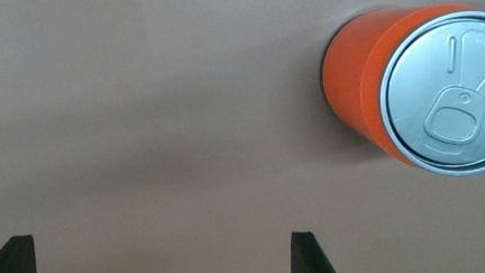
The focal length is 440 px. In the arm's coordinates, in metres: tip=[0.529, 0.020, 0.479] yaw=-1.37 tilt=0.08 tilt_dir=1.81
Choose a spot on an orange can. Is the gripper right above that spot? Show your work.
Orange can: at (437, 91)
Where the gripper would land: (208, 82)
Error right in the picture ≈ 0.233 m
Error up in the picture ≈ 0.016 m (measured in the arm's xy plane; from this camera angle, the point appears below the landing spot)
Picture right, in the arm's axes = (cos(yaw), sin(yaw)) = (cos(-1.37), sin(-1.37)) = (0.199, -0.980)
Picture up, in the arm's axes = (-sin(yaw), cos(yaw)) = (0.980, 0.199)
Move = error right × picture right + error up × picture up = 0.233 × (0.199, -0.980) + 0.016 × (0.980, 0.199) = (0.062, -0.225) m
Target = tip + move = (0.529, 0.020) + (0.062, -0.225) = (0.591, -0.205) m
Distance to move = √(0.062² + (-0.225)²) = 0.233 m
Lined up (within 0.02 m)? 0.233 ≥ 0.02, so no
